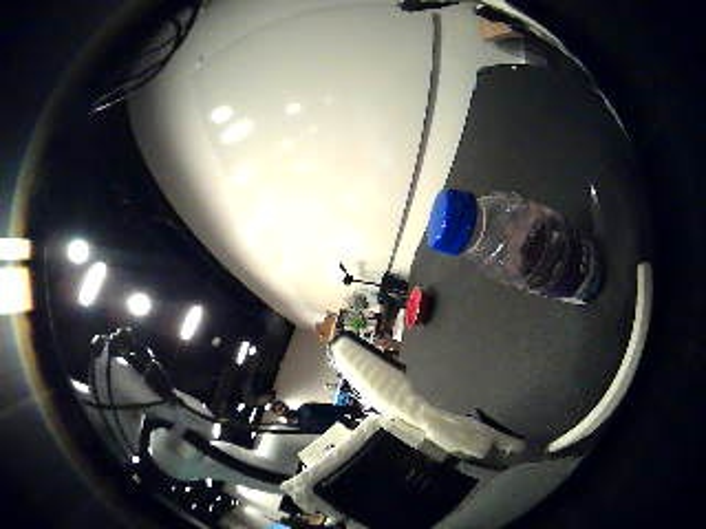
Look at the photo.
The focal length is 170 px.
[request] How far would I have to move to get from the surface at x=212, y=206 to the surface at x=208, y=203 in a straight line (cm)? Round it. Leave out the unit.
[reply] 6
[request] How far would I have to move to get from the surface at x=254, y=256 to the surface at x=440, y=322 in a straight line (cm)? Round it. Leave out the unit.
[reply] 203
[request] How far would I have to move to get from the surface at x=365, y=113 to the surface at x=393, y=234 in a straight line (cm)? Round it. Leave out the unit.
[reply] 71
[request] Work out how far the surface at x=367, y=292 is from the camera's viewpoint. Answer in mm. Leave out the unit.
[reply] 1875
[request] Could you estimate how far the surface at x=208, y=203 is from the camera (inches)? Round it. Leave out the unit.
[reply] 50
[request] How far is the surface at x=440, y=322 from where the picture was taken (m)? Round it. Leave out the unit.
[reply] 0.47
